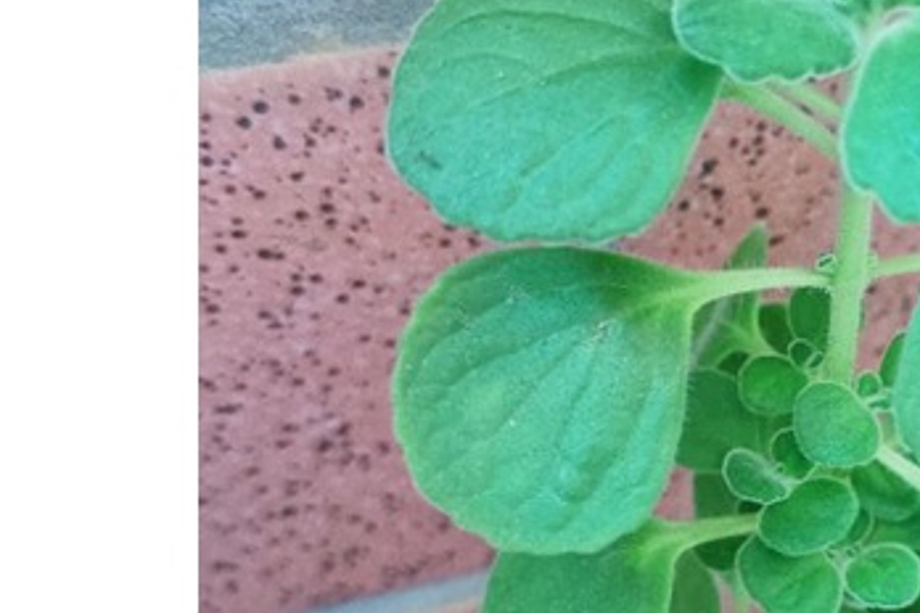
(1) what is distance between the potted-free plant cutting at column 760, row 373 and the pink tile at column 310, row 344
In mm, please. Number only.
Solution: 105
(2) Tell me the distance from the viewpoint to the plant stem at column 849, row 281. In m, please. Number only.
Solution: 0.299
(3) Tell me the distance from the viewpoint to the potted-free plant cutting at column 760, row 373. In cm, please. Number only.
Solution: 31.4
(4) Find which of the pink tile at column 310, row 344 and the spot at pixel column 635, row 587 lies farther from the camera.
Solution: pink tile at column 310, row 344
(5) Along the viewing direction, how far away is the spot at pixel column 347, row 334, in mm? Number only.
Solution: 386
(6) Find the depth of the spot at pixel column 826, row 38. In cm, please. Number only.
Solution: 27.1
